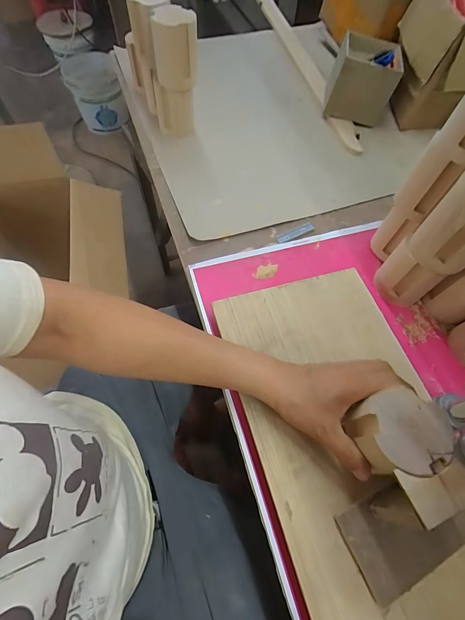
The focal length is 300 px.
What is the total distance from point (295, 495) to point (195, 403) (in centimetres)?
72.8

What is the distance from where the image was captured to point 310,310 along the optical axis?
1.489 feet

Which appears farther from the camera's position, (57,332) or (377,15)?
(377,15)

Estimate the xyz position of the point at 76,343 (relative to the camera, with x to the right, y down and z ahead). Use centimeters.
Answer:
(-15.8, 3.4, 30.8)

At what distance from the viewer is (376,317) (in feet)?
1.467

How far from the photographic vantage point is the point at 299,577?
1.020ft

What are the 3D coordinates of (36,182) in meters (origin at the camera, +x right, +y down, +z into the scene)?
(-0.474, -0.308, 0.735)

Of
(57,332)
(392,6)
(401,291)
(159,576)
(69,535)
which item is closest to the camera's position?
(69,535)

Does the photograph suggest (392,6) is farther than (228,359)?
Yes

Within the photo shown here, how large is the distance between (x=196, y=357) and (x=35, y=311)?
158 mm

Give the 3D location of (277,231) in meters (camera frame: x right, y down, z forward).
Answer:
(0.084, -0.148, 0.570)

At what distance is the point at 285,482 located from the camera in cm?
35.0

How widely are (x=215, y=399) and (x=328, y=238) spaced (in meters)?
0.681

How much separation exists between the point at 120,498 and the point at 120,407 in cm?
18.1

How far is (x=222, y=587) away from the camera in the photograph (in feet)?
1.290

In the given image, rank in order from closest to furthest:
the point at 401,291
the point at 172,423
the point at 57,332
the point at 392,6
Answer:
the point at 57,332 → the point at 401,291 → the point at 172,423 → the point at 392,6

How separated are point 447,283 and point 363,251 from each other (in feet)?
0.470

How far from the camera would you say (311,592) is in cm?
30.7

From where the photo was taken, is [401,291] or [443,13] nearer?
[401,291]

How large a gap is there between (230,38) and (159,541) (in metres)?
1.171

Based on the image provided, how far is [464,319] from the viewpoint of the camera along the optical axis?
456 mm

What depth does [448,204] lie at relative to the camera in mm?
358

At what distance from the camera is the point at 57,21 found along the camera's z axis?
1485mm
